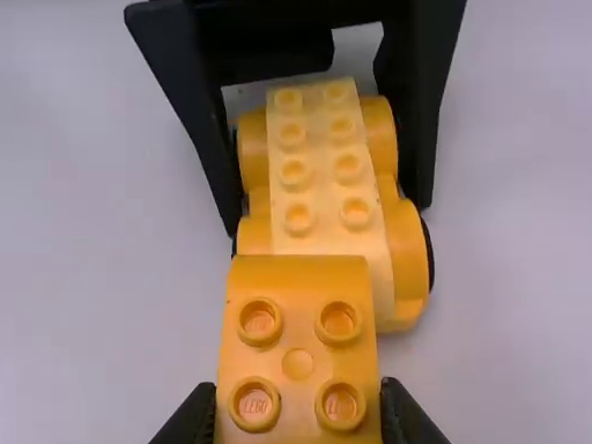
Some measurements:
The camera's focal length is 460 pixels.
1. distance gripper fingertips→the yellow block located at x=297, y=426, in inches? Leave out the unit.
0.5
